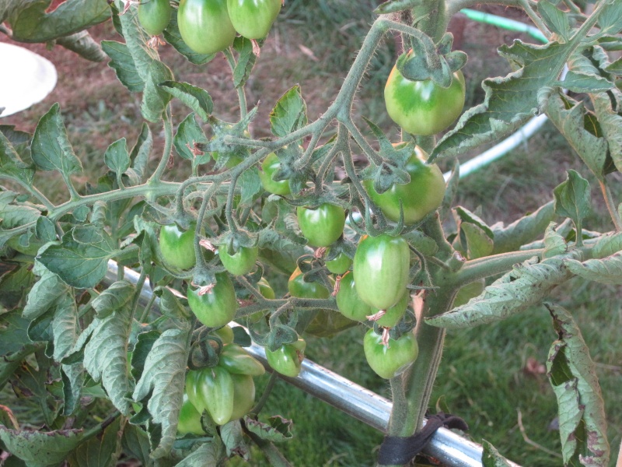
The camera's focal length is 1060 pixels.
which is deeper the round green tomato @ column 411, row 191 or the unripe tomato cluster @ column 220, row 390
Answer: unripe tomato cluster
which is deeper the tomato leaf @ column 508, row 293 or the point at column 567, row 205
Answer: point at column 567, row 205
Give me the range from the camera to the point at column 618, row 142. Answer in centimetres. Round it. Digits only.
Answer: 60
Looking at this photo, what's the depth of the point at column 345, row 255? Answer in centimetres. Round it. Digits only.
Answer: 59
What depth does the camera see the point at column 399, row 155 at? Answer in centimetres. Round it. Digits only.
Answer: 53
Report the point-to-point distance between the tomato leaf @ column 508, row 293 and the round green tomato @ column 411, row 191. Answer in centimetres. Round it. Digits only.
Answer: 8
